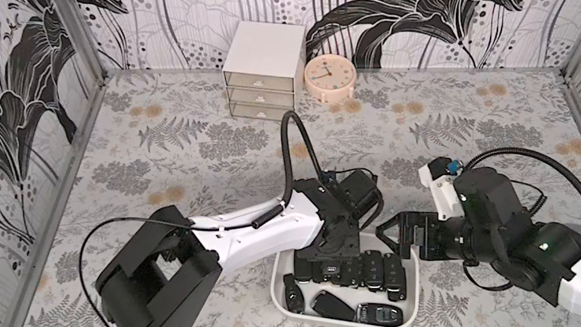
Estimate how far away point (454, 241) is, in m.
0.676
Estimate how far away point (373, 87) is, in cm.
120.6
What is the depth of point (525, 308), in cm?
86.4
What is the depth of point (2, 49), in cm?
89.1
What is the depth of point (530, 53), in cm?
123.6
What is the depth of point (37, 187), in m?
1.015
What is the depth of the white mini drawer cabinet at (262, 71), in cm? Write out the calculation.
Endpoints: (255, 120), (270, 22)
Real size ≈ 22.8 cm
Size in the image = √((270 - 255)² + (120 - 22)²) = 99 px
Focal length ≈ 500 px
Depth = focal length · real size / size in the image = 500 · 22.8 / 99 = 115.2 cm
